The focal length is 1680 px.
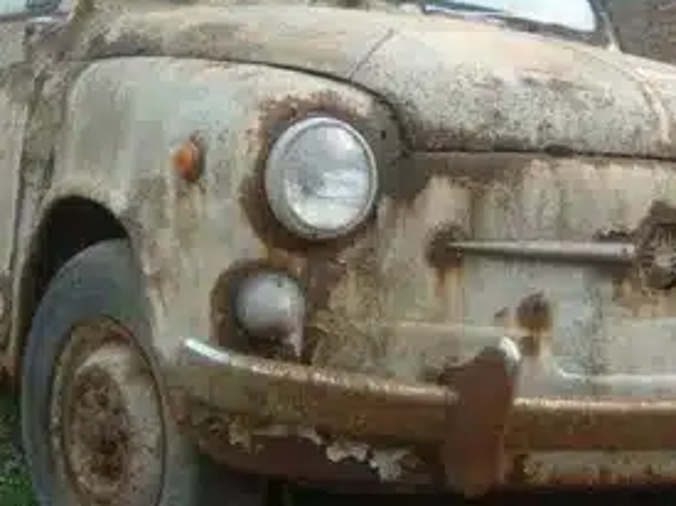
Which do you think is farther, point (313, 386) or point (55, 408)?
point (55, 408)

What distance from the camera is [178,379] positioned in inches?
141

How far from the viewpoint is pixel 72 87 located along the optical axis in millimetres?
4352

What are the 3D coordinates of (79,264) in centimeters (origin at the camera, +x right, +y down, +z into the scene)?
(-63, 3, 410)

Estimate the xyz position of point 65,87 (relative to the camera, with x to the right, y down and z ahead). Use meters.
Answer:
(-0.72, -0.44, 4.40)

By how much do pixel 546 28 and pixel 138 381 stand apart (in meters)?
1.85

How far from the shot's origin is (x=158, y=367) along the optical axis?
12.1ft

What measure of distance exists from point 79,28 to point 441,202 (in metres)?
1.38

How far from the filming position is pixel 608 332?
375cm

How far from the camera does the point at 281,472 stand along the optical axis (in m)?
3.61

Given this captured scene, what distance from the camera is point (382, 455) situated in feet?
11.9

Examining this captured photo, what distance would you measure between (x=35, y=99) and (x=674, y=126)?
176 centimetres

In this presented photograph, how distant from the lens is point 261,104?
3565mm

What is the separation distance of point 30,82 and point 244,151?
1.33m

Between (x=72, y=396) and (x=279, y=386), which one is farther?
(x=72, y=396)

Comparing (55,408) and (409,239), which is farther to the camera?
(55,408)

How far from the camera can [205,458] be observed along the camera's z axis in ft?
12.2

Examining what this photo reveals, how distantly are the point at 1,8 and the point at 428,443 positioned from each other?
95.9 inches

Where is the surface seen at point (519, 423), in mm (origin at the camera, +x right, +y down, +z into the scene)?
(390, 366, 3605)

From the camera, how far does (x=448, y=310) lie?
11.9 feet

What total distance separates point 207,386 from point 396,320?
0.43 meters
